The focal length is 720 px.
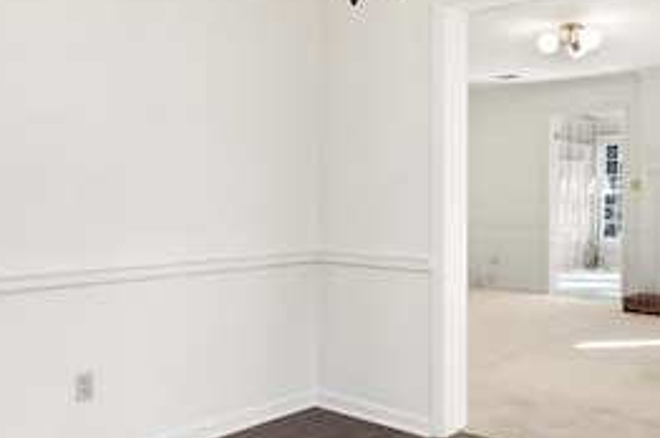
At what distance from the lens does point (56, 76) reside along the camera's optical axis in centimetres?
321

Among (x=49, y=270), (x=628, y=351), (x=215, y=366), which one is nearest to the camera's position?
(x=49, y=270)

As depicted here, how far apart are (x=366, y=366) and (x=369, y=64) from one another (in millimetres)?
1693

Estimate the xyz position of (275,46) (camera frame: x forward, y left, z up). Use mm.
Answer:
(4060, 287, 977)

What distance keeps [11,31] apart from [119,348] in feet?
4.82

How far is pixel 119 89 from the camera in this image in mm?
3417

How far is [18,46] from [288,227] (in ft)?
5.53

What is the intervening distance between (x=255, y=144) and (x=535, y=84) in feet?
19.6

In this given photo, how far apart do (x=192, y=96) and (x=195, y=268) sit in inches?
34.1

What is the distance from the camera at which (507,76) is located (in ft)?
26.9

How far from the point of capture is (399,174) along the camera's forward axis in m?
3.87

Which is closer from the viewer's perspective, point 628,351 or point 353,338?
point 353,338

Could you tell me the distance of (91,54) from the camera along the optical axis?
10.9 feet

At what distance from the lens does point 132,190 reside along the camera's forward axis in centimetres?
349

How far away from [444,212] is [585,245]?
344 inches

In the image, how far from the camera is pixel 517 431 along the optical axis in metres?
3.75

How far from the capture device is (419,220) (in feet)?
12.4

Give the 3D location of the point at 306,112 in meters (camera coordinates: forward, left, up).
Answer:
(4.22, 0.12, 0.63)

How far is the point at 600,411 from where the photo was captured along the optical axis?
159 inches

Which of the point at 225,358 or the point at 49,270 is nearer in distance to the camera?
the point at 49,270

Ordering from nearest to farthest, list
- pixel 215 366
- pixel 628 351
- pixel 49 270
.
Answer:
1. pixel 49 270
2. pixel 215 366
3. pixel 628 351

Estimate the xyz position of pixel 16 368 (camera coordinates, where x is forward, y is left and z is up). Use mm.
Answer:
(3124, 1280, -614)
